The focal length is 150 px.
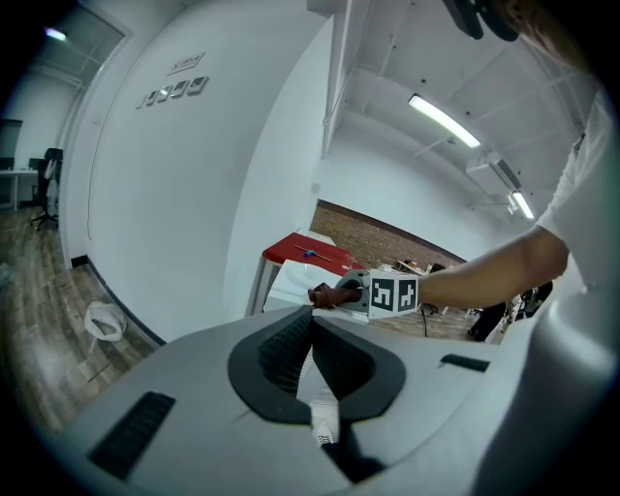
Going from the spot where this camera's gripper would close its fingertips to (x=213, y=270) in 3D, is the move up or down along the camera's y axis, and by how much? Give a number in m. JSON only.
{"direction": "down", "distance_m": 0.038}

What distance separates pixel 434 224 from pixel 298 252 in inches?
129.08

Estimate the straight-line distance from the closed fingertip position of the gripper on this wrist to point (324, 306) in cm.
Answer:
23.8

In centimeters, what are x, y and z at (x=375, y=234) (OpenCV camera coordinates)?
(132.3, -20.1, 287.2)

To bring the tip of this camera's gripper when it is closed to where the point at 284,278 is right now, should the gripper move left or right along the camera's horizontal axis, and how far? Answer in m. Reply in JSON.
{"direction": "left", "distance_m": 0.084}

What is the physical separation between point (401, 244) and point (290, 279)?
10.459ft

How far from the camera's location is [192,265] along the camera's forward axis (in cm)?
45.2

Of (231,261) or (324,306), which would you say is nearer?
(324,306)

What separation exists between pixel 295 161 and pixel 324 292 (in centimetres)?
88.2

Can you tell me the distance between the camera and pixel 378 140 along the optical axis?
2425mm

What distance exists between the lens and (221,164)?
388mm

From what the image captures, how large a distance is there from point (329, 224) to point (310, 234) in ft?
2.069

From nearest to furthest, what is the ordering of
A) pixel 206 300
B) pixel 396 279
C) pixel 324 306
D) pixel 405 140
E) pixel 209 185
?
pixel 396 279
pixel 324 306
pixel 209 185
pixel 206 300
pixel 405 140

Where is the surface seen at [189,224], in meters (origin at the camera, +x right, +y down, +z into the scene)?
(-0.427, -0.072, 0.425)

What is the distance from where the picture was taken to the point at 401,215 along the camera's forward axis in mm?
2677

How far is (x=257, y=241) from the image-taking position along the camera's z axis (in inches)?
27.51

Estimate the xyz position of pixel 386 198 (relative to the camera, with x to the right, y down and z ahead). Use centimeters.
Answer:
(147.1, -91.7, 262.7)

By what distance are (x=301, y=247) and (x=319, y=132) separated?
3.954 feet

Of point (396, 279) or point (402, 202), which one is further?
point (402, 202)

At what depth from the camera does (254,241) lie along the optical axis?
2.163ft

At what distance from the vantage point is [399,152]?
8.020ft

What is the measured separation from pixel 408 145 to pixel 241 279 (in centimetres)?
354.6

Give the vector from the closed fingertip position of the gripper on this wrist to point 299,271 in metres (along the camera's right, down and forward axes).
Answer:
(-0.044, 0.032, 0.346)

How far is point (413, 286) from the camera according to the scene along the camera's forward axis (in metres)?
0.214

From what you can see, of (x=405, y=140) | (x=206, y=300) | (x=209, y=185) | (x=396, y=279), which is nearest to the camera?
(x=396, y=279)

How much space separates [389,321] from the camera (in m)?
1.838

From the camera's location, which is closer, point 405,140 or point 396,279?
point 396,279
